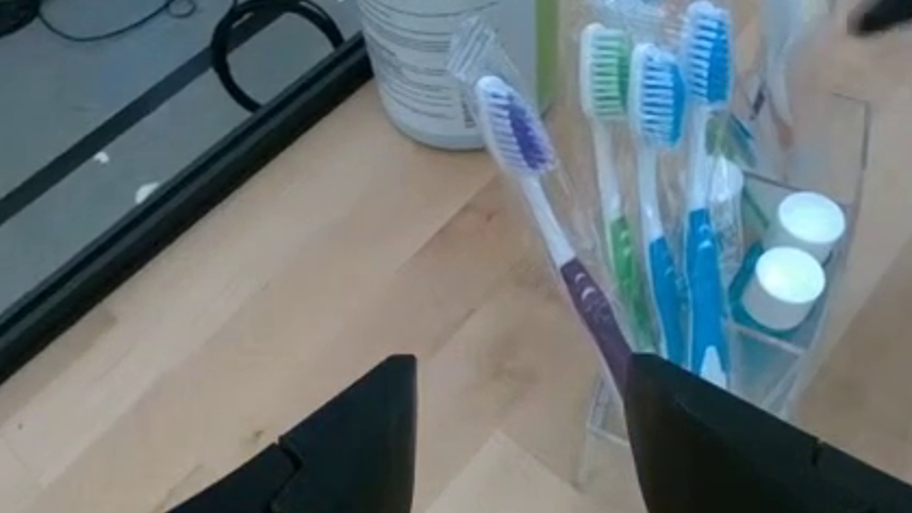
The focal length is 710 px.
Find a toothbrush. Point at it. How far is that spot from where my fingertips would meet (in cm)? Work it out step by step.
Where the fingertips would meet: pixel (518, 377), depth: about 11.0 cm
Toothbrush: pixel (656, 81), depth: about 20.8 cm
Ahead = object depth - fingertip depth = 20.8 - 11.0 = 9.8 cm
Right of the fingertips: about 5.0 cm
Down from the fingertips: about -7.0 cm
Total distance = sqrt(ahead^2 + right^2 + down^2) = sqrt(9.8^2 + 5.0^2 + (-7.0)^2) = 13.0 cm
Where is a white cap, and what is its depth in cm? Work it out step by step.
Pixel: (787, 283)
Edge pixels: (759, 323), (806, 252)
Size in the image = sqrt((806 - 759)^2 + (323 - 252)^2) = 85 px
Real size: about 2.9 cm
Depth = focal length * real size / size in the image = 710 * 2.9 / 85 = 24.2 cm
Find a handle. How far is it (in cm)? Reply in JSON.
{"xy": [711, 359], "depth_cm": 24.2}
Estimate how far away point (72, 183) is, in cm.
157.0
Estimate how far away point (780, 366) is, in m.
0.245
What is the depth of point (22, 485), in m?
0.327
